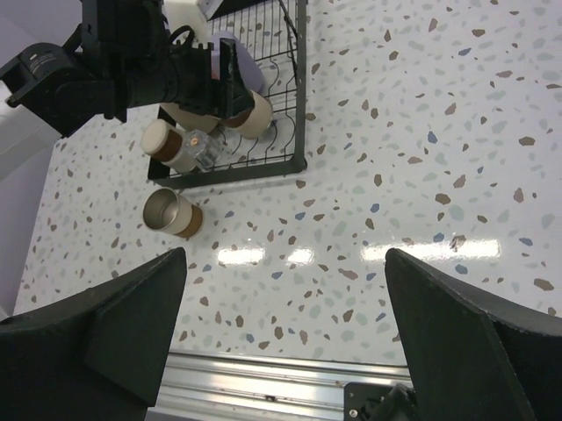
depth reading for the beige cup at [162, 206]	62.1 centimetres
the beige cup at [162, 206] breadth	6.3 centimetres
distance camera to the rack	71.2 centimetres
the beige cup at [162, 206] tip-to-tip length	10.2 centimetres
